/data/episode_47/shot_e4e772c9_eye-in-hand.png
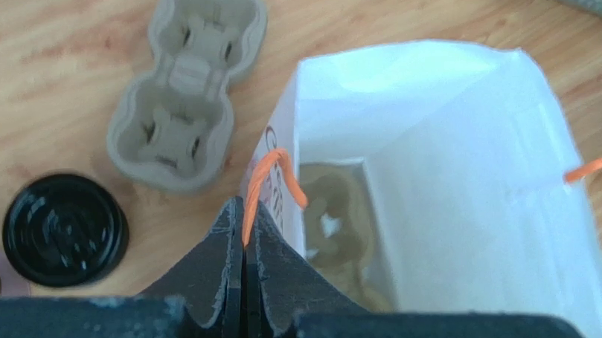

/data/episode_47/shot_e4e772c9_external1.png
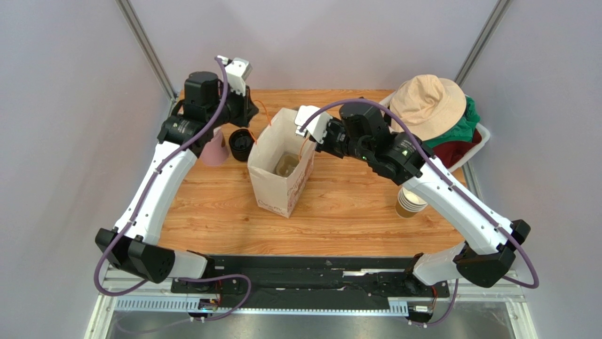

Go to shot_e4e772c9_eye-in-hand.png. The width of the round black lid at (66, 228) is nine centimetres.
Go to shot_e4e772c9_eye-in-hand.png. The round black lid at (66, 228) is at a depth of thirty-eight centimetres.
